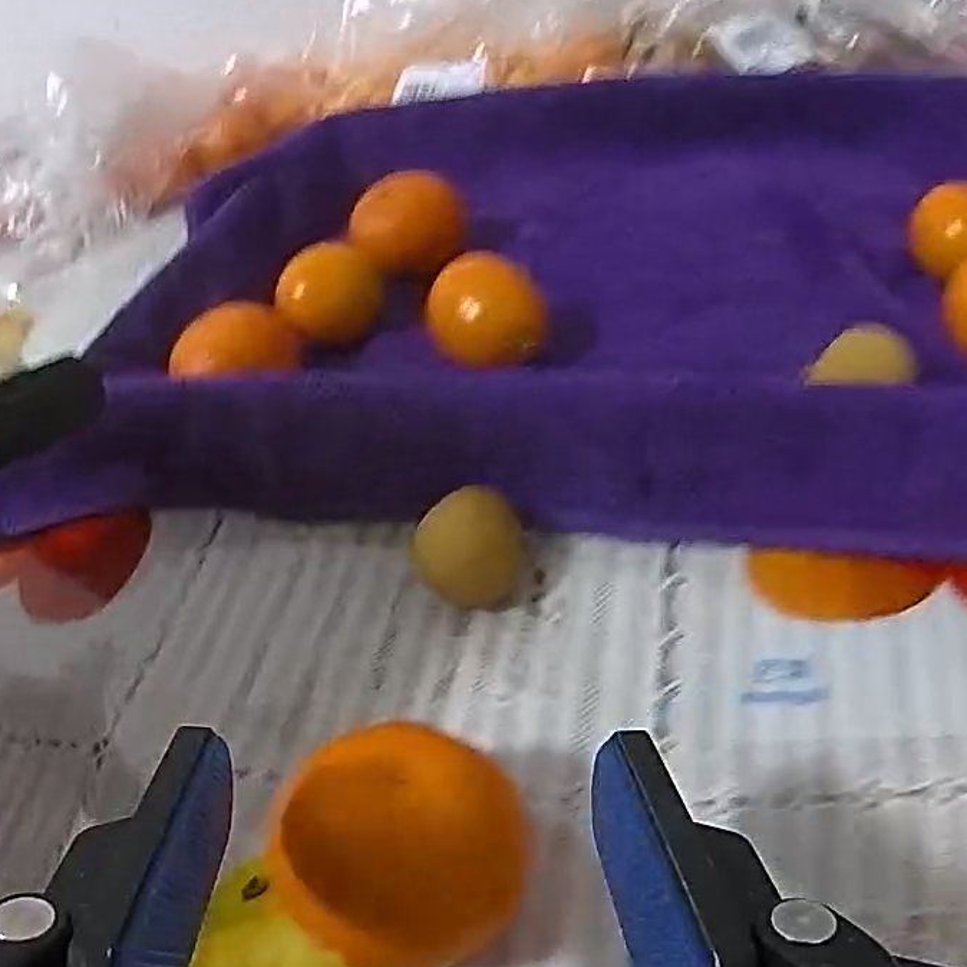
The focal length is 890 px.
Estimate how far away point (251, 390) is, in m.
0.221
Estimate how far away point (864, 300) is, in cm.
22.0
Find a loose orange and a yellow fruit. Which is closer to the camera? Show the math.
Loose orange: at (402, 847), depth ≈ 12.5 cm
Yellow fruit: at (468, 544), depth ≈ 18.6 cm
Compare the depths: 12.5 < 18.6
Closer: loose orange
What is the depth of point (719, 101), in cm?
30.3
